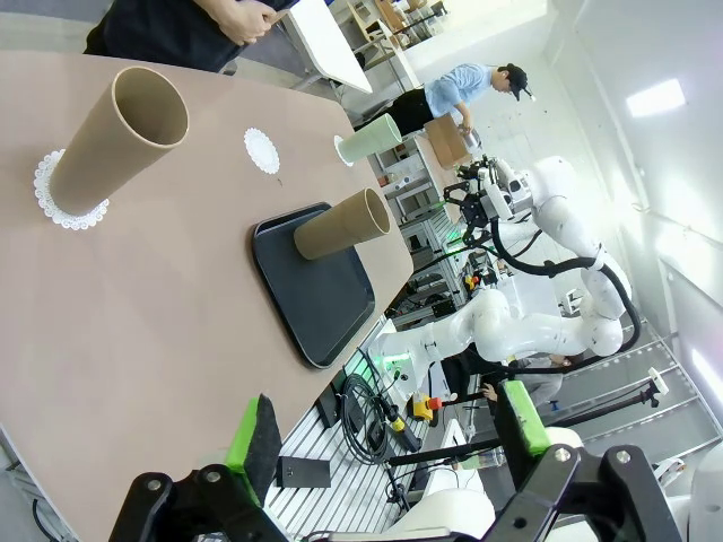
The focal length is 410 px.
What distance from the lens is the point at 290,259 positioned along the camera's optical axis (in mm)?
698

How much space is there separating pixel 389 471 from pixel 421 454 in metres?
0.209

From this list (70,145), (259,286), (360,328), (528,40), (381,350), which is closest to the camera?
(70,145)

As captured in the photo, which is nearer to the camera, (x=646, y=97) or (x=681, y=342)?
(x=646, y=97)

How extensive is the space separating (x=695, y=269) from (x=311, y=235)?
12.492ft

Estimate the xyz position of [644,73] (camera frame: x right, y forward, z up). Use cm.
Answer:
(244.6, 260.9, 173.1)

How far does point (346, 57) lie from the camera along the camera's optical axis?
1571mm

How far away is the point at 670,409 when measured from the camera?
9.277ft

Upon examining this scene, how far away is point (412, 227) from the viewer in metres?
2.781

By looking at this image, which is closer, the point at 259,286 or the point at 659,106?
the point at 259,286

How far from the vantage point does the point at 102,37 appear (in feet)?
2.042

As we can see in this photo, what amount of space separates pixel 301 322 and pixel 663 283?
4.495 meters

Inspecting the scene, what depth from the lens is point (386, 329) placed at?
1294mm

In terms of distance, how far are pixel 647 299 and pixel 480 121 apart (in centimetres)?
300.1

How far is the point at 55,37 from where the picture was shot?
3.664 feet

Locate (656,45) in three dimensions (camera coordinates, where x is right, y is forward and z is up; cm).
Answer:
(233.3, 223.4, 180.4)

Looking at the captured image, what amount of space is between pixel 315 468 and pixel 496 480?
9.397 ft

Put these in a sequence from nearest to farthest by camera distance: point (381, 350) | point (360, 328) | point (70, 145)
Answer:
1. point (70, 145)
2. point (360, 328)
3. point (381, 350)

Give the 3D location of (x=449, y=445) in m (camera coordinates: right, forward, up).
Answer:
(0.299, 1.279, -0.576)

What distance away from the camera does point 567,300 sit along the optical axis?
133.82 inches

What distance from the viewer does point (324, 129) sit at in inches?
40.95

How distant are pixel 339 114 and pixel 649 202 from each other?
12.487 feet

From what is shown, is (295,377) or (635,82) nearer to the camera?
(295,377)
